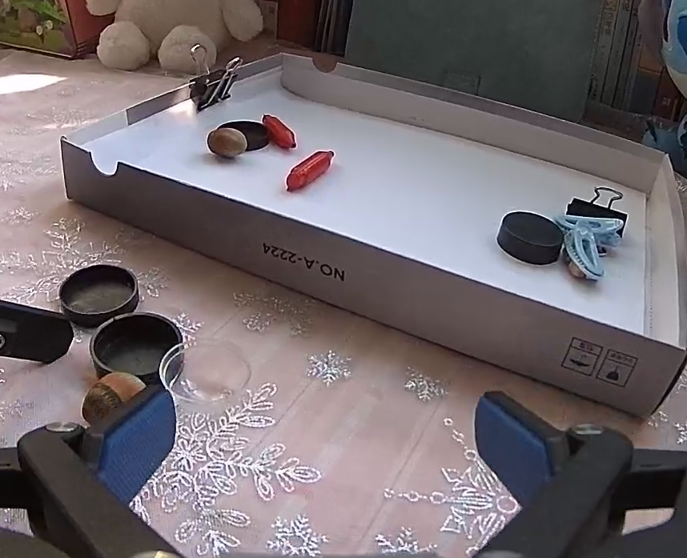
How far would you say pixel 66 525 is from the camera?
0.065m

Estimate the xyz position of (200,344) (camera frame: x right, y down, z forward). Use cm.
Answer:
(-5.4, 2.5, 22.0)

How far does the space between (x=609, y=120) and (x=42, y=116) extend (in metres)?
0.467

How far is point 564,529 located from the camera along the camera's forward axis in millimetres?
65

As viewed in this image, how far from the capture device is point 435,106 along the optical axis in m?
0.413

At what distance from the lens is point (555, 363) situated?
0.690 ft

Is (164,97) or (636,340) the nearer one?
(636,340)

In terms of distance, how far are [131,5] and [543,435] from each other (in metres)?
0.531

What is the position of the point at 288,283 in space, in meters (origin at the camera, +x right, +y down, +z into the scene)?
(-0.023, 0.002, 0.248)

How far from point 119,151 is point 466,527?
0.263 meters

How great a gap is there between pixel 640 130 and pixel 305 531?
0.446 metres

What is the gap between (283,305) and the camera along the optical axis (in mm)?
243

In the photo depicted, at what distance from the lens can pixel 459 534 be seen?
16.4 centimetres

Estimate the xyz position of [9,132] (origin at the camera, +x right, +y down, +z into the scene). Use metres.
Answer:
(-0.231, -0.100, 0.359)

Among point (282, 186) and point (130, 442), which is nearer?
point (130, 442)

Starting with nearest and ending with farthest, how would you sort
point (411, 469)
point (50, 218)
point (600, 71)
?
point (411, 469)
point (50, 218)
point (600, 71)

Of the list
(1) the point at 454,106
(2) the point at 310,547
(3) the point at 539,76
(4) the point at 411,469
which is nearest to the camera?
(2) the point at 310,547

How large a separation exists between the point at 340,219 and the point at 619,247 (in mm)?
155

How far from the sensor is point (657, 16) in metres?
0.429

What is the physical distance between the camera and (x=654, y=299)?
10.26 inches

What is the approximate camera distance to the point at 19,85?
0.441 meters

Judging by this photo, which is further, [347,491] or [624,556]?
[347,491]

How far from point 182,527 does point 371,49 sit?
442 mm
